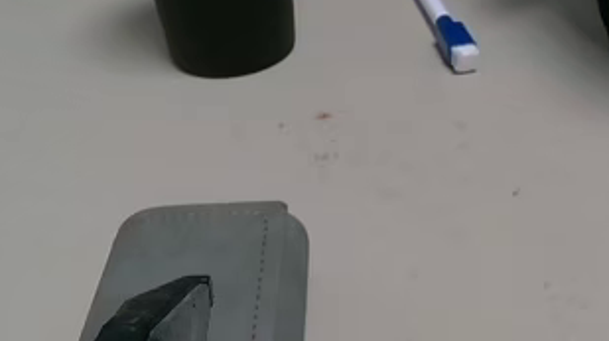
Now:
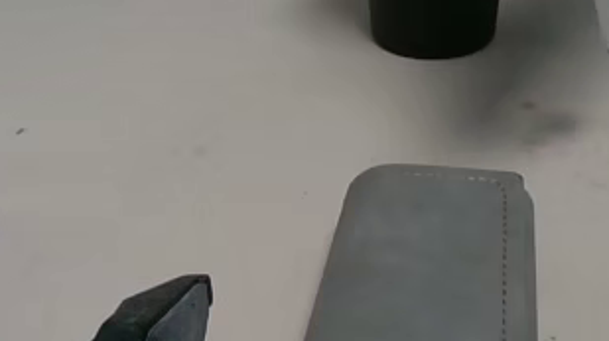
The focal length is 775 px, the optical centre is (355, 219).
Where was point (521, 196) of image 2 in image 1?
[284, 225]
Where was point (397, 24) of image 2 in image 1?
[191, 46]
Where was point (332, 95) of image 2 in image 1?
[124, 129]
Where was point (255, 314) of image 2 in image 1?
out of view
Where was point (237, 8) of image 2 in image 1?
[32, 42]
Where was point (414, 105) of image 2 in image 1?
[209, 130]
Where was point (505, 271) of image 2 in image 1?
[261, 311]
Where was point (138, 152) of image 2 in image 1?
out of view
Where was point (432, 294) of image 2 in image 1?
out of view
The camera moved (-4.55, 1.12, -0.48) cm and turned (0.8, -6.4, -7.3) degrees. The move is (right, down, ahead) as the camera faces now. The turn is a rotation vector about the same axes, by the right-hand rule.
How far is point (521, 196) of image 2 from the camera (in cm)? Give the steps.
Match in image 1: (284, 225)
Lens distortion: small
Without the rotation = (284, 225) rotated by (-0.8, 6.4, 7.3) degrees = (370, 232)
Disparity in x = 370 - 521 = -151 px
Pixels from centre = 370 - 355 = 15 px
Depth = (focal length * move right - pixels from centre * move ahead) / disparity = (775 * (-4.55) - 15 * (-0.48)) / (-151) = (-3526.25 - (-7.2)) / (-151) = -3519.05 / (-151) = 23.3 cm
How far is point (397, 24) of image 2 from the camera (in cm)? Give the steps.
Match in image 1: (191, 46)
Lens distortion: small
Without the rotation = (191, 46) rotated by (-0.8, 6.4, 7.3) degrees = (302, 46)
Disparity in x = 302 - 397 = -95 px
Pixels from centre = 302 - 355 = -53 px
Depth = (focal length * move right - pixels from centre * move ahead) / disparity = (775 * (-4.55) - (-53) * (-0.48)) / (-95) = (-3526.25 - 25.44) / (-95) = -3551.69 / (-95) = 37.4 cm
